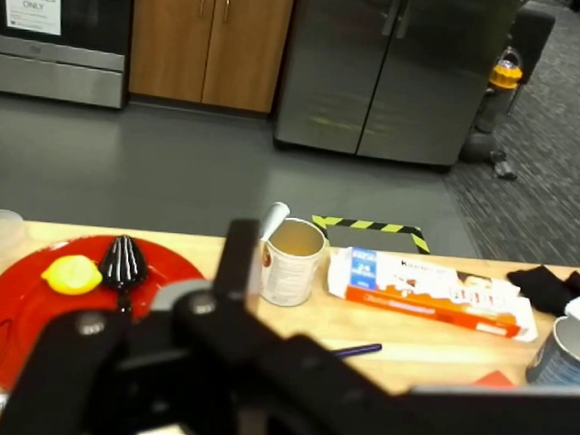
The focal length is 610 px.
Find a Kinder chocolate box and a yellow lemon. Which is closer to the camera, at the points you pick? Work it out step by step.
Kinder chocolate box: pixel (410, 287), depth ≈ 84.6 cm
Yellow lemon: pixel (73, 276), depth ≈ 72.4 cm
Depths: 72.4 < 84.6
Closer: yellow lemon
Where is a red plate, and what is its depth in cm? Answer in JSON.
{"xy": [22, 301], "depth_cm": 71.5}
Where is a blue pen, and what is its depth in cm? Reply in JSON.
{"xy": [362, 349], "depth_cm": 77.0}
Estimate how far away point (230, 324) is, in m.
0.108
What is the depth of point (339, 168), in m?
3.116
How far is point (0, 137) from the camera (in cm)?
278.3
